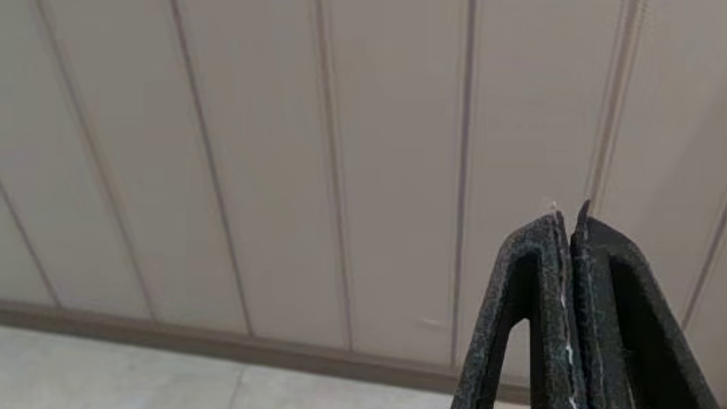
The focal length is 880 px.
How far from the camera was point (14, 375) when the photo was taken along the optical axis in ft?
3.545

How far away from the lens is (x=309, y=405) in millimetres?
1034

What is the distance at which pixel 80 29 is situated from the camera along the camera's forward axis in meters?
0.794

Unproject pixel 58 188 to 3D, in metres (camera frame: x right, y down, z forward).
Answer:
(-0.302, -0.014, 0.950)

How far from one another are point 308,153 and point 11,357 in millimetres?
505

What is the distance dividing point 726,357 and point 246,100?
55.8 centimetres

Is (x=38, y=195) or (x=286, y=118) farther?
(x=38, y=195)

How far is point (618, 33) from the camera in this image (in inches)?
26.19

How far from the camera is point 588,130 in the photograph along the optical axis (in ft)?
2.410

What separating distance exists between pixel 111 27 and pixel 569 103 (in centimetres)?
38.8

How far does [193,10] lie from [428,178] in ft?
0.806

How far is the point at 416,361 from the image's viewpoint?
3.378ft

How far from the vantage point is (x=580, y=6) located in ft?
2.159

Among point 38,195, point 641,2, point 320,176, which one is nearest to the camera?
point 641,2

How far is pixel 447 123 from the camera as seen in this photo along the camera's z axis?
2.526 feet

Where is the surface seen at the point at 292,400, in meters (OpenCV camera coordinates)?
(-0.079, 0.230, 1.038)

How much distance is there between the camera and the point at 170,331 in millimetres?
1085

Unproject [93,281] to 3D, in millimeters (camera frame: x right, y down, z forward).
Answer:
(-301, 90, 1055)

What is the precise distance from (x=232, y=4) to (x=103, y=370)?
53.0cm

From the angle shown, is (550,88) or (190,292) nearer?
(550,88)

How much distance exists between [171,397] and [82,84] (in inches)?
15.37

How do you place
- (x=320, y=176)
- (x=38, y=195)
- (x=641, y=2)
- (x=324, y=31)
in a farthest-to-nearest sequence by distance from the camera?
(x=38, y=195), (x=320, y=176), (x=324, y=31), (x=641, y=2)

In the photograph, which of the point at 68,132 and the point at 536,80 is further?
the point at 68,132
